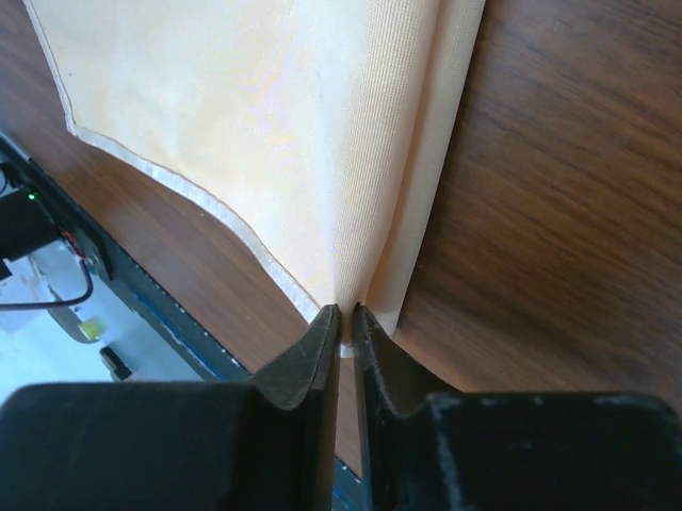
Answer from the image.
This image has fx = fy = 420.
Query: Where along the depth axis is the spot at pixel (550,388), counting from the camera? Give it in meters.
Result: Around 0.139 meters.
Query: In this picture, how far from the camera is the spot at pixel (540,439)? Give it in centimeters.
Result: Around 3.1 centimeters.
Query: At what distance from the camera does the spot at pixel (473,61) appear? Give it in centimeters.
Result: It's about 9.8 centimeters away.
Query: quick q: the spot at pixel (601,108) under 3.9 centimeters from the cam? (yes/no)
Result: No.
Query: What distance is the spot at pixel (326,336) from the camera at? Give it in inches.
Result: 4.6 inches, roughly.
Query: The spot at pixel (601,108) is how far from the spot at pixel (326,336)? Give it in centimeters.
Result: Straight line: 8.5 centimeters.
